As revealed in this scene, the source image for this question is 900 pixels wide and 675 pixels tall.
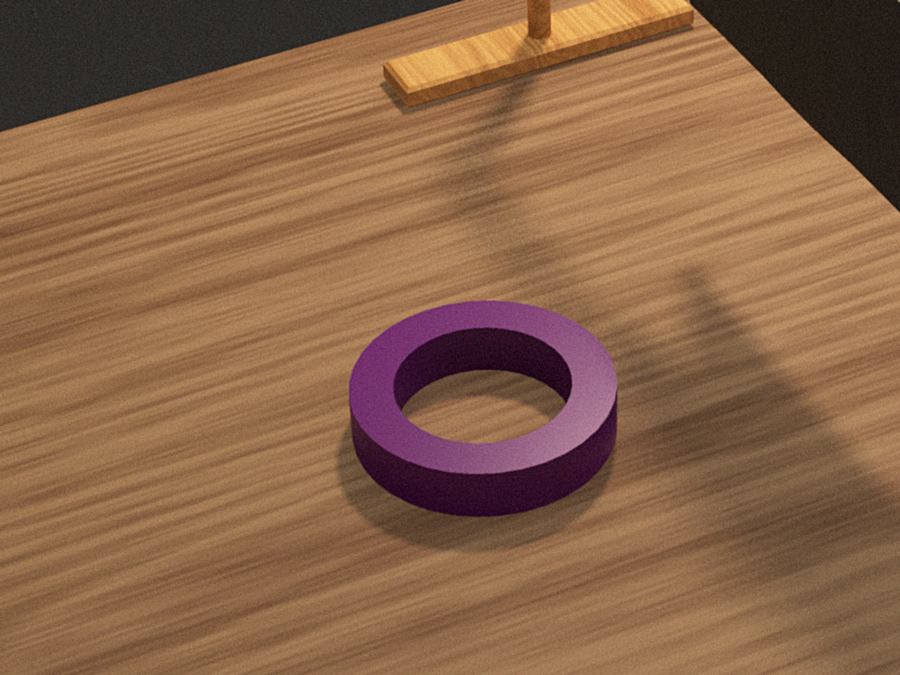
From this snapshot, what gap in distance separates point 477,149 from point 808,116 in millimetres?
259

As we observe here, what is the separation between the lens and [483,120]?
138.7 cm

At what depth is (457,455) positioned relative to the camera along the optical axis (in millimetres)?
1159

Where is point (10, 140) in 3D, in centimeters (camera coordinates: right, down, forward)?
(-21.6, -9.7, 139.1)

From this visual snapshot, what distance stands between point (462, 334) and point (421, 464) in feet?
0.291

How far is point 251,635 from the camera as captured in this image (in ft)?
3.668

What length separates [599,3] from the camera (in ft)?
4.735

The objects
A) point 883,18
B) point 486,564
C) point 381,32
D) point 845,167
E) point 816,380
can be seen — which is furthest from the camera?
point 381,32

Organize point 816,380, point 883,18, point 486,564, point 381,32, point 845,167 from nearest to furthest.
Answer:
point 883,18, point 486,564, point 816,380, point 845,167, point 381,32

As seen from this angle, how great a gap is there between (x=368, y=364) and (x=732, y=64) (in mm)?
311

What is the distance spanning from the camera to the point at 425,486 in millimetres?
1162

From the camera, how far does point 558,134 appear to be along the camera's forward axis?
1.375 meters

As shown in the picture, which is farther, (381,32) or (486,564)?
(381,32)

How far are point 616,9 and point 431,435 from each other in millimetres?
351

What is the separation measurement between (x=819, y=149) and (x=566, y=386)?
0.222 metres

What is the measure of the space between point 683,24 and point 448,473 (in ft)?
1.244

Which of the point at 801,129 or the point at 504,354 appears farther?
the point at 801,129

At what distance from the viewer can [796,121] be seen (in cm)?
137.5

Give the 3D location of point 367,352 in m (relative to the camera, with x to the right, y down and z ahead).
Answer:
(-0.035, 0.006, 1.214)

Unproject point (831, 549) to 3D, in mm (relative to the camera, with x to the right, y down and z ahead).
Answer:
(154, 86, 1142)

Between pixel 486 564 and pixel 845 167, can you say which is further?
pixel 845 167

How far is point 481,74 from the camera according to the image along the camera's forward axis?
4.604ft

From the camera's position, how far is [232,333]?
1266 mm
